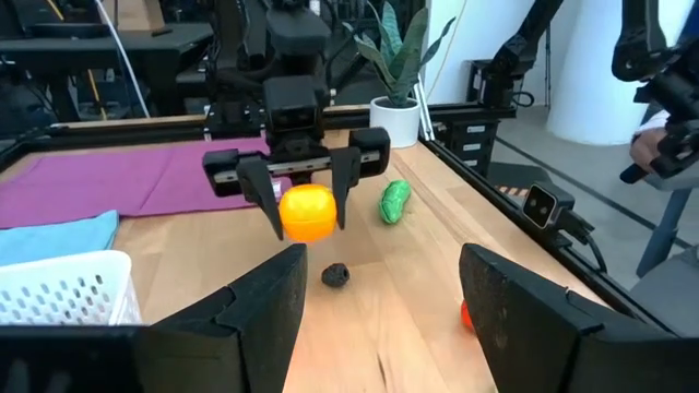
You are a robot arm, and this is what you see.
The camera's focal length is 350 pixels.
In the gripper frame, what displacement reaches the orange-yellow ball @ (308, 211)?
Left 50mm, then down 61mm, then forward 196mm.
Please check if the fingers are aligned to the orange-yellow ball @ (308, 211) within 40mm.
No.
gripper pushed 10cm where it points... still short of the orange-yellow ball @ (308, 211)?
Yes.
